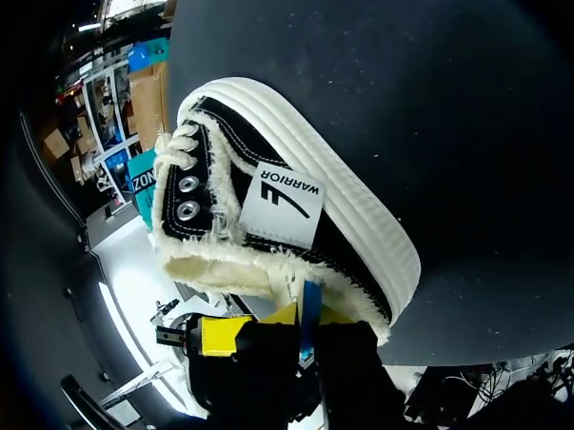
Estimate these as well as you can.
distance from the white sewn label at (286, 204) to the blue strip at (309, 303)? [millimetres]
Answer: about 50 mm
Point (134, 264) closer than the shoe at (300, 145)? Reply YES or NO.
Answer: NO
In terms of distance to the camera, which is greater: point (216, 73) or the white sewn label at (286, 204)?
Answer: point (216, 73)
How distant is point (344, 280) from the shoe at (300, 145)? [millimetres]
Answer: about 75 mm
